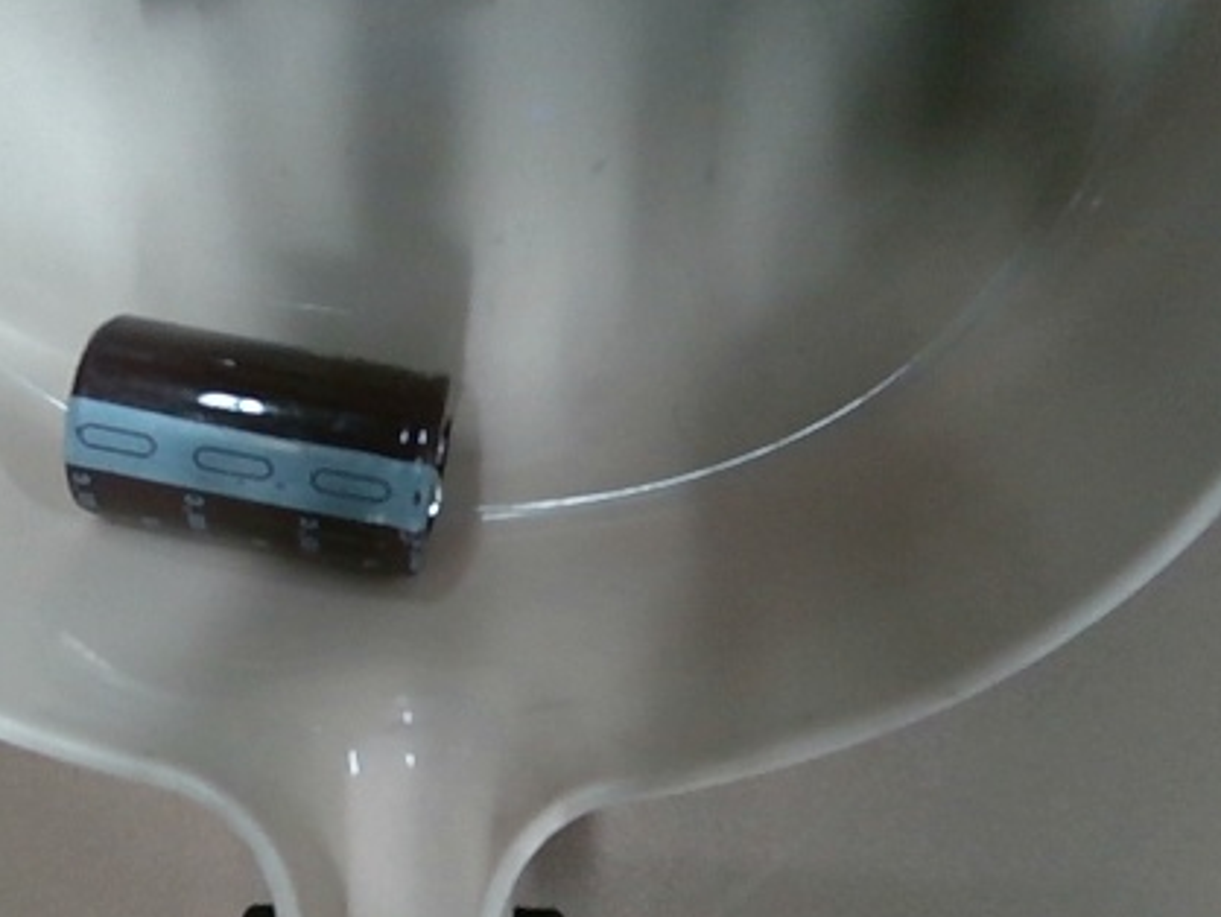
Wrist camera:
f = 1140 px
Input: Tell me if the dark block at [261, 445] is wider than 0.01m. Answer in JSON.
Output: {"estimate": true}
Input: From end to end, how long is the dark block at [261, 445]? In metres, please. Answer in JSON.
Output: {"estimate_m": 0.053}
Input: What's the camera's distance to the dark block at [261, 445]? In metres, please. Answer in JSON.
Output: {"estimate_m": 0.156}
